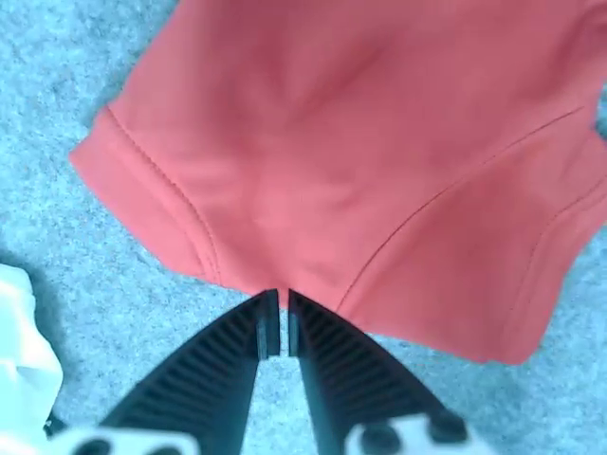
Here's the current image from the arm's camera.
Q: does the camera sit more than 280 millimetres from the spot at <72, 231>
A: no
Q: Estimate how far from the lens the spot at <167, 288> is. Tell me briefly.
A: Around 204 millimetres.
Q: For the spot at <74, 151> and the spot at <261, 335>, whose distance to the camera is larger? Answer in a sentence.
A: The spot at <74, 151> is the more distant one.
